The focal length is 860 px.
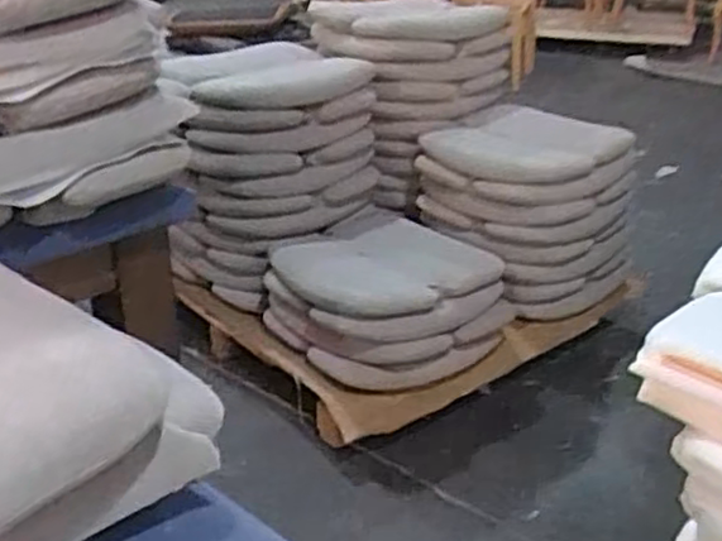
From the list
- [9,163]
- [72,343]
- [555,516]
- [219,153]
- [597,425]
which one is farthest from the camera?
[219,153]

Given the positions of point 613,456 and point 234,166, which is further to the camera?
point 234,166

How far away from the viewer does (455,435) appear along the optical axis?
71.69 inches

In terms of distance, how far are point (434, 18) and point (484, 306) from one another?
0.774 m

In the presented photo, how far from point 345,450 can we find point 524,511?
0.394 meters

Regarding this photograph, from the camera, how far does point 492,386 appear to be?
200.6cm

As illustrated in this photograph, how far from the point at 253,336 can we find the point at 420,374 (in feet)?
1.528

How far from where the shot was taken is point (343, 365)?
183.4cm

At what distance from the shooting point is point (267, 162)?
202.9 cm

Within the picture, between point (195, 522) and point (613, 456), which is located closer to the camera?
point (195, 522)

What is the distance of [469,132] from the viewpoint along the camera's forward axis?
2.164 m

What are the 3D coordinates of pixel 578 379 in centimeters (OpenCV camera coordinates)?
(54.0, 27.1, 212.8)

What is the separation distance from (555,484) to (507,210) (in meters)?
0.669

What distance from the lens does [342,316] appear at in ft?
5.792

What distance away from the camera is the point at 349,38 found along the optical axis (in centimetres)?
219.7

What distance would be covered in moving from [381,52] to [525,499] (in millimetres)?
1158

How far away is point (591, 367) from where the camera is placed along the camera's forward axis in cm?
215.5

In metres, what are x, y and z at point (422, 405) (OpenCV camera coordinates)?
(0.132, 0.287, 1.840)

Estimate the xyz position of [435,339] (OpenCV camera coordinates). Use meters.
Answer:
(0.157, 0.145, 1.817)

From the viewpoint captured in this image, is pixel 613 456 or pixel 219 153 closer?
pixel 613 456

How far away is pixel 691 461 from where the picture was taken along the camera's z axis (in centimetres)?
79.8

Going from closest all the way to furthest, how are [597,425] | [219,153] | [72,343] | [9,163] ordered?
[72,343] < [9,163] < [597,425] < [219,153]

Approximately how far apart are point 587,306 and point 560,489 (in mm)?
634
